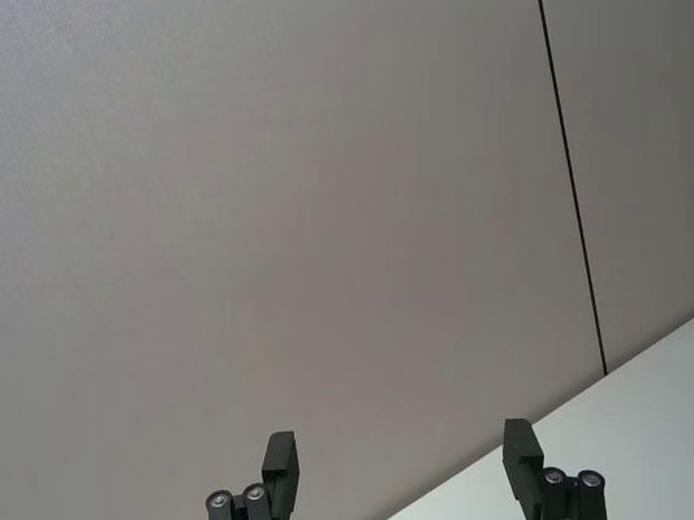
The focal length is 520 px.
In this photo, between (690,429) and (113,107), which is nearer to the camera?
(113,107)

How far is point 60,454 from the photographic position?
0.317 m

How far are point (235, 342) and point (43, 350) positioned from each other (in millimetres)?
112

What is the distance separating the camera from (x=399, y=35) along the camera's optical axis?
0.378 meters

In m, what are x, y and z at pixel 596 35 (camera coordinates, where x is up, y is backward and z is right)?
(0.202, -0.451, 0.225)

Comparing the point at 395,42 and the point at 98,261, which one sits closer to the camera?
the point at 98,261

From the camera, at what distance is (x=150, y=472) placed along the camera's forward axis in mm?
339

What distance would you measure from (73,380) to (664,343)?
1.754ft

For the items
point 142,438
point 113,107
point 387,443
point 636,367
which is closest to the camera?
point 113,107

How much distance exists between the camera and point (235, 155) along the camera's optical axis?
1.117ft

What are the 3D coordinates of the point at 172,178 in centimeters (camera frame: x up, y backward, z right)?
(5.1, -32.7, -10.9)

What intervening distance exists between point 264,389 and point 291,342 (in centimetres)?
3.7

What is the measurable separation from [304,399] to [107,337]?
0.460 ft

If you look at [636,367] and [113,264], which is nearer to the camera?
[113,264]

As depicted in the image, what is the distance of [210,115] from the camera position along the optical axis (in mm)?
332

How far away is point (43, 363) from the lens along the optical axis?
0.309 meters

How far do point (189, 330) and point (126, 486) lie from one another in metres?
0.108

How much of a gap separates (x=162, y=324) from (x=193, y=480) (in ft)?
0.366

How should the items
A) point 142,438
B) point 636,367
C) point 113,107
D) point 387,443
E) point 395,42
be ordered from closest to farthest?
1. point 113,107
2. point 142,438
3. point 395,42
4. point 387,443
5. point 636,367

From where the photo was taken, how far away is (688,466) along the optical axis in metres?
0.366

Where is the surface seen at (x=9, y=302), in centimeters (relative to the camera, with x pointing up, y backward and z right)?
(-2.4, -29.9, -19.2)

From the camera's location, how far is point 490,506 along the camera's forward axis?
0.382 metres

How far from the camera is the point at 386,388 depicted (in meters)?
0.405
